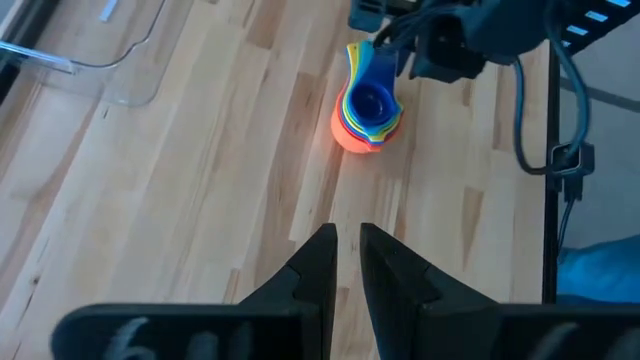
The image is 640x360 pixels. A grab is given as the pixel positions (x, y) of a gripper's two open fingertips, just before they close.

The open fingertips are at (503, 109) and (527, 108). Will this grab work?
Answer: Yes

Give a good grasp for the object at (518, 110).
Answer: [[500, 108], [529, 111]]

